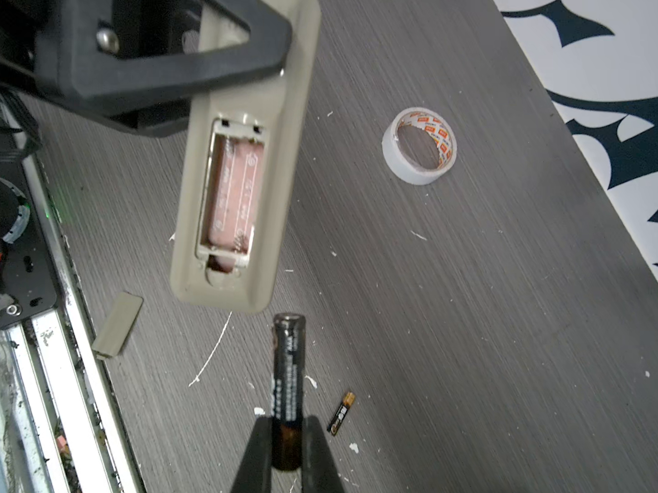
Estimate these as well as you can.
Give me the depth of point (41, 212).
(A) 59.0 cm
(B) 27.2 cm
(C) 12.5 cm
B
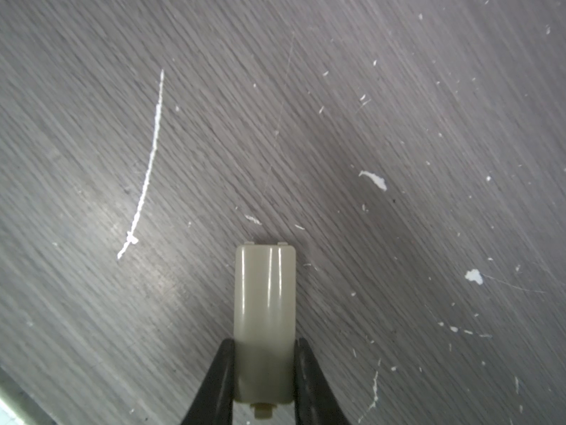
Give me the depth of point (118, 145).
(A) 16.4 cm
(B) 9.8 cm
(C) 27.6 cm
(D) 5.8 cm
B
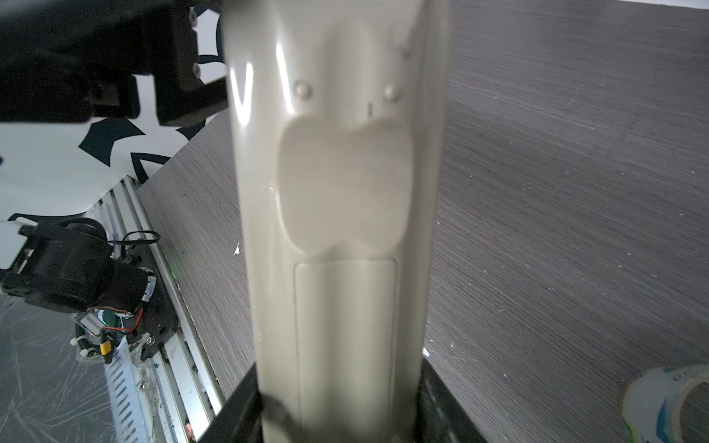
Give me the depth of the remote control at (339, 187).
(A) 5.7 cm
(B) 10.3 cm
A
